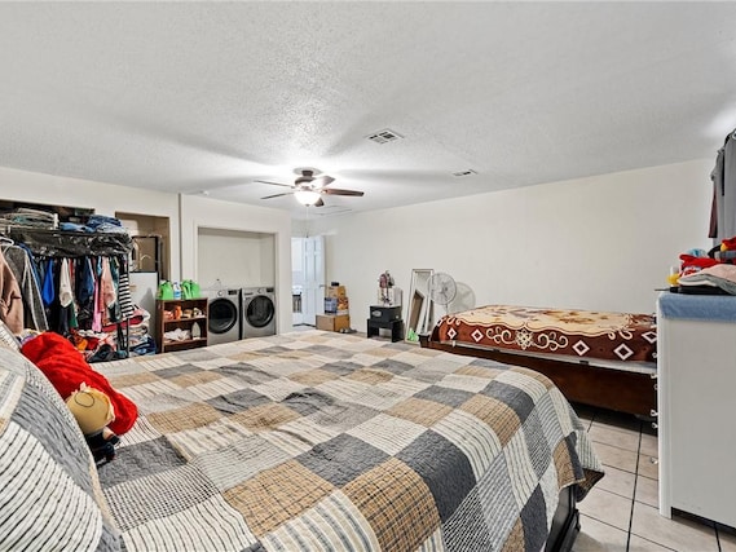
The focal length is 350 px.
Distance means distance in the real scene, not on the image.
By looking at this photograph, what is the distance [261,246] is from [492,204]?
3.88 meters

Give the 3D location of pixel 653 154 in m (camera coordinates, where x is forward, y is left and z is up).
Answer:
(3.51, -2.76, 1.18)

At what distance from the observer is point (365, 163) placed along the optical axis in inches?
138

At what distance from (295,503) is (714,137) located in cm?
420

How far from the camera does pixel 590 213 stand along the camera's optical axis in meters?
4.35

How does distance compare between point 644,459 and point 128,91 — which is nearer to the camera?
point 128,91

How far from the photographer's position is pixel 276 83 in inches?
78.1

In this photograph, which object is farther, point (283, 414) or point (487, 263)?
point (487, 263)

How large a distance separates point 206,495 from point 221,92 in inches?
84.0

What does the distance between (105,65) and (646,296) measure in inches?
205

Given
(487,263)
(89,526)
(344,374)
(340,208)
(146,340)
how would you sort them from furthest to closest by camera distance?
1. (340,208)
2. (487,263)
3. (146,340)
4. (344,374)
5. (89,526)

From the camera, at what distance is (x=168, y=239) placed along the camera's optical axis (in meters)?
4.57

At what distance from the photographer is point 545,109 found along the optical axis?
95.8 inches

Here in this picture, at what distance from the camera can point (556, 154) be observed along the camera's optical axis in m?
3.42

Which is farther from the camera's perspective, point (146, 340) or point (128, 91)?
point (146, 340)

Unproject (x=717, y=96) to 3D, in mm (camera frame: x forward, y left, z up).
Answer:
(2340, -2226, 1151)

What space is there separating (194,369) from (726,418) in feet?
8.23

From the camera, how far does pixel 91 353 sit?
3.14 m

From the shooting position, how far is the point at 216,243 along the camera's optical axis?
18.5 feet

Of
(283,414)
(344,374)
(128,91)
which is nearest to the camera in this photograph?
(283,414)

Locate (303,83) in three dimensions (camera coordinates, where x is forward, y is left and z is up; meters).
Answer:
(1.99, 0.38, 1.11)

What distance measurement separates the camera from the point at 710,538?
66.5 inches

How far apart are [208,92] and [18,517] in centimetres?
224
